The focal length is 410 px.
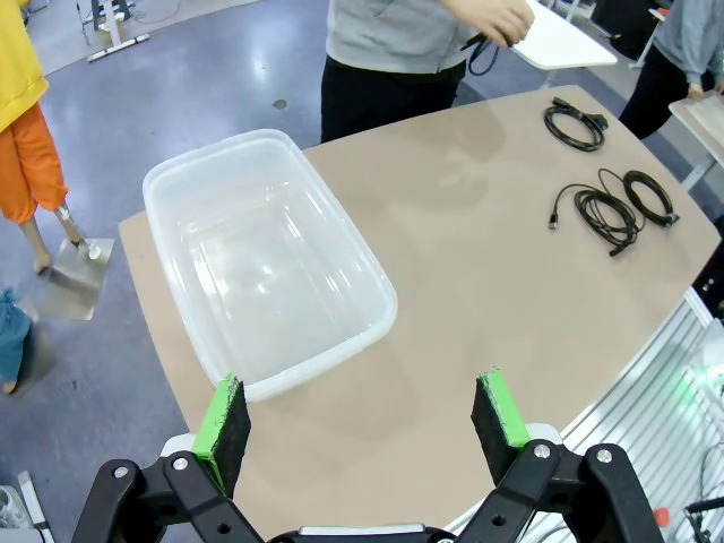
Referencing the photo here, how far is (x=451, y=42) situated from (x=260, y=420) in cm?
79.8

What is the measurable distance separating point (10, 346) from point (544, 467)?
1712 mm

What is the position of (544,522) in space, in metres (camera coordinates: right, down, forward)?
(0.305, 0.401, 0.551)

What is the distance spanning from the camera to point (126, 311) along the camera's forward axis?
4.535 feet

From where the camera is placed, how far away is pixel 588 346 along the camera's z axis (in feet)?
1.835

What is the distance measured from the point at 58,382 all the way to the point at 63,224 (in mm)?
629

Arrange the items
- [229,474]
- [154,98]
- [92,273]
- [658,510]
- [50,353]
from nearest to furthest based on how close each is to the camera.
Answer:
[229,474]
[658,510]
[50,353]
[92,273]
[154,98]

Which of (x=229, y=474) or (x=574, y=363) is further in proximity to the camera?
(x=574, y=363)

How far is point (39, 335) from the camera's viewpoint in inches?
50.10

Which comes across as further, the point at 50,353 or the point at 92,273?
the point at 92,273

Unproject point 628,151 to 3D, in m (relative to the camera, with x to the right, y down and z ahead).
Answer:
(0.680, -0.328, 0.854)

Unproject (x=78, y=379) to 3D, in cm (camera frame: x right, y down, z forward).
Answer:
(-103.1, 36.3, 122.3)

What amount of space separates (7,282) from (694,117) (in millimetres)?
3165

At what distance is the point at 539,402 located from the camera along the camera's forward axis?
1.663 ft

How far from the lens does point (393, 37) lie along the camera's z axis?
2.371 feet

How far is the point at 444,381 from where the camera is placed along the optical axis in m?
0.507

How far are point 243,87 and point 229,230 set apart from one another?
6.451 feet

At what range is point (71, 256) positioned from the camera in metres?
1.463

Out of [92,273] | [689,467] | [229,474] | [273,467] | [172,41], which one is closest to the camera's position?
[229,474]

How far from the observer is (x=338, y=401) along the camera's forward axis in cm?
47.9

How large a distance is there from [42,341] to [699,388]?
2123 millimetres

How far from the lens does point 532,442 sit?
3.94 inches
